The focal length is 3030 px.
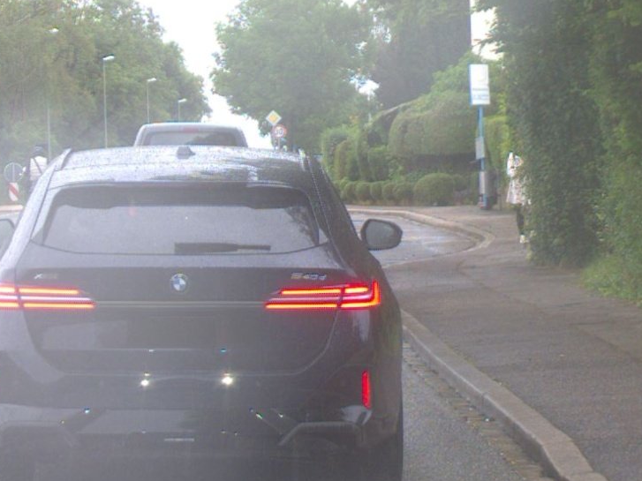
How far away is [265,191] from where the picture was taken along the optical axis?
1185cm

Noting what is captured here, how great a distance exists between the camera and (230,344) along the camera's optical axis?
38.8ft

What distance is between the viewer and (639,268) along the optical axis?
28779mm

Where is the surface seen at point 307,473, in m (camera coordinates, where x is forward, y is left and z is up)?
(11.86, 0.05, -0.91)

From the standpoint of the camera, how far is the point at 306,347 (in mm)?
11843

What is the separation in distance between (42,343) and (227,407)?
0.77 m

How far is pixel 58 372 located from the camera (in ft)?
38.7

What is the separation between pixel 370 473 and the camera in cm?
1189

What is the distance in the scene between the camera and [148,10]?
1179cm

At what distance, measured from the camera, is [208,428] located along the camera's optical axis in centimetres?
1178

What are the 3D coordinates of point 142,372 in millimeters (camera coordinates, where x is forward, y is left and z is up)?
(11768, 694, -508)

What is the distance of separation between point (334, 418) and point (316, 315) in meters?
0.41

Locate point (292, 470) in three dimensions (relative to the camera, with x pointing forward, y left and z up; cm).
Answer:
(1187, 11, -90)

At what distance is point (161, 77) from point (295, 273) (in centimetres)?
93

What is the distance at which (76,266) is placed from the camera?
38.8 ft

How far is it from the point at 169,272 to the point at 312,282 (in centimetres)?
56
